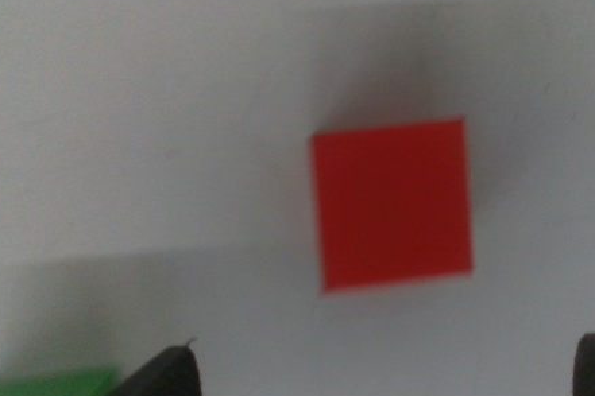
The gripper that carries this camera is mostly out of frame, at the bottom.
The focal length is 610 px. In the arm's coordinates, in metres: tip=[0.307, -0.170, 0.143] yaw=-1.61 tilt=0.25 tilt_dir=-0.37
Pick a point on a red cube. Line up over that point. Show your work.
Red cube: at (390, 171)
Spot straight below the gripper: (362, 273)
Offset right in the picture ≈ 0.012 m
Offset up in the picture ≈ 0.034 m
Picture right, in the arm's axes = (cos(yaw), sin(yaw)) = (cos(-1.61), sin(-1.61)) = (-0.039, -0.999)
Picture up, in the arm's axes = (-sin(yaw), cos(yaw)) = (0.999, -0.039)
Move = offset right × picture right + offset up × picture up = 0.012 × (-0.039, -0.999) + 0.034 × (0.999, -0.039) = (0.033, -0.013) m
New position = tip + move = (0.307, -0.170) + (0.033, -0.013) = (0.340, -0.183) m
Distance to move = √(0.033² + (-0.013)²) = 0.035 m
Already lined up (within 0.02 m)? 0.035 ≥ 0.02, so no
